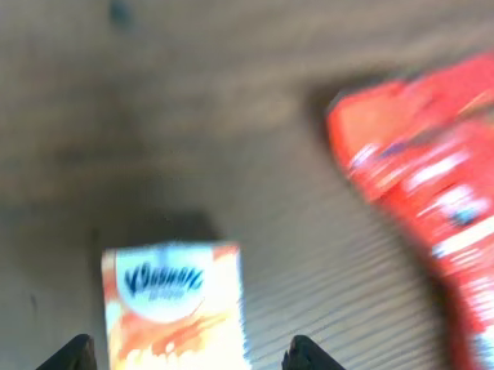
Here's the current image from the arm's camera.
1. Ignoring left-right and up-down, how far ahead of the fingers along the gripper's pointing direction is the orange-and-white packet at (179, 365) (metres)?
0.036 m
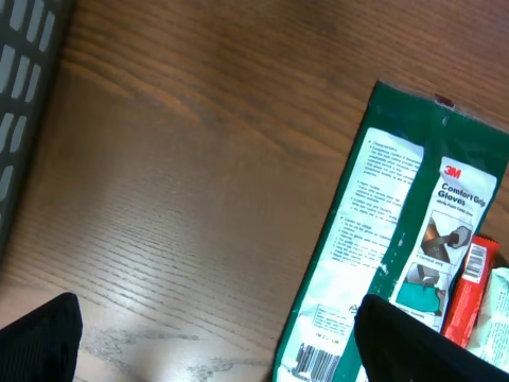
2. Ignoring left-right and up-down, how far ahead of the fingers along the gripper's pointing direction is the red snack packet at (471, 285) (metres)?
0.165 m
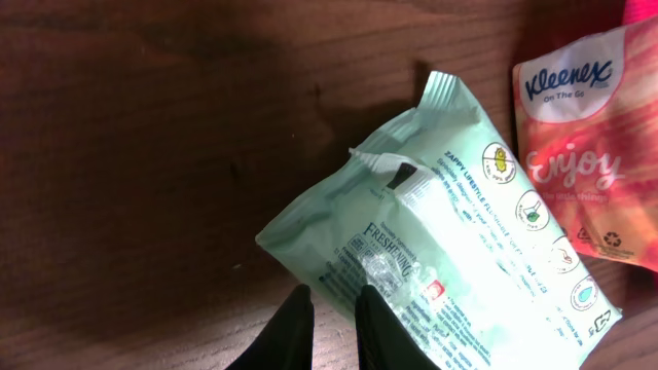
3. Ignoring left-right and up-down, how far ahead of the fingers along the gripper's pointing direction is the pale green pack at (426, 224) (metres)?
0.011 m
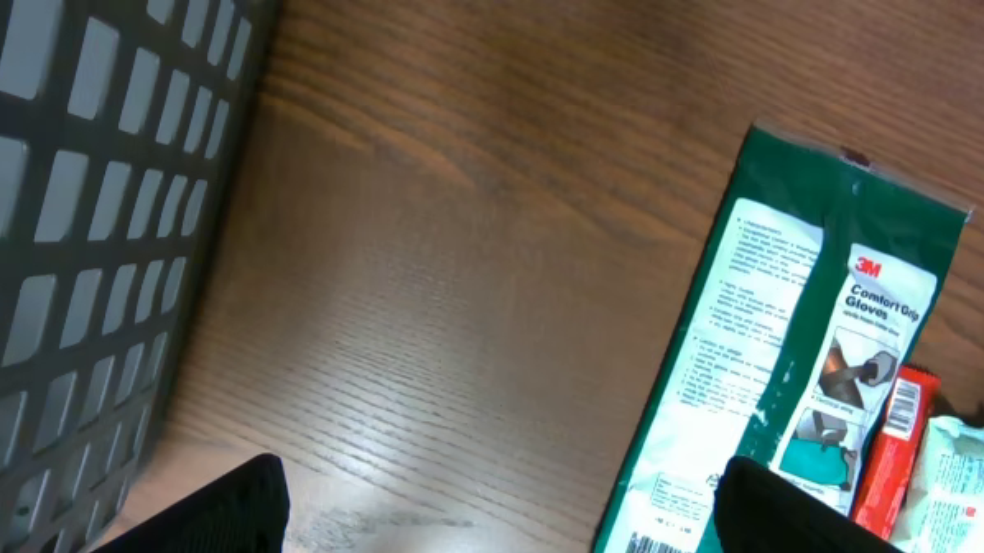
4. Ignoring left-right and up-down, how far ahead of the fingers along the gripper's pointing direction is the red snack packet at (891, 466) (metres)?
0.159 m
